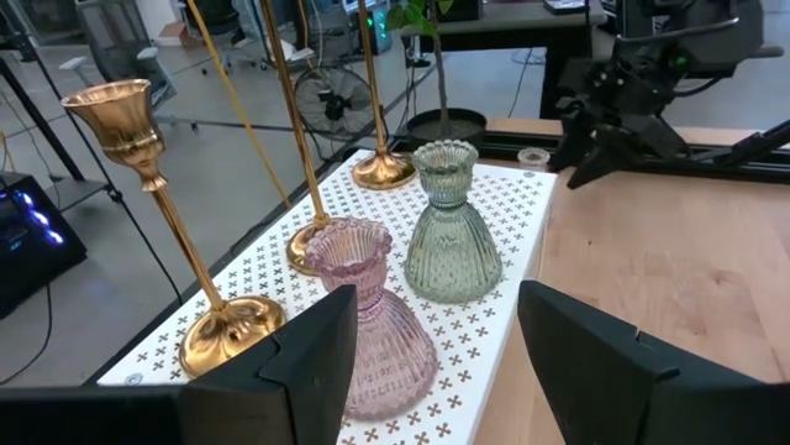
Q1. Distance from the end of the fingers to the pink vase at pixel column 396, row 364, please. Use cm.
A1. Roughly 10.1 cm

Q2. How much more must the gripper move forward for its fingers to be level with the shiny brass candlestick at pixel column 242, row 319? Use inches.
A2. Roughly 4.5 in

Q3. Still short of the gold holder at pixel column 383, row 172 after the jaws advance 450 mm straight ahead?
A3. No

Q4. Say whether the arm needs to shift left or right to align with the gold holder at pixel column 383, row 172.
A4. Left

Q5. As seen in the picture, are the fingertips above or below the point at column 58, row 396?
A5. Above

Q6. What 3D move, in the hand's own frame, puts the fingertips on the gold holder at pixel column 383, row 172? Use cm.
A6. Left: 2.6 cm / down: 2.8 cm / forward: 28.7 cm

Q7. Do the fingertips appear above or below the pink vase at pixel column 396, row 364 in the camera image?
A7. Above

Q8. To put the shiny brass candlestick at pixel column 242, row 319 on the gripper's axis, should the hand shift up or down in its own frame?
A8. Down

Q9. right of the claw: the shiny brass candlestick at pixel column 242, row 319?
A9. No

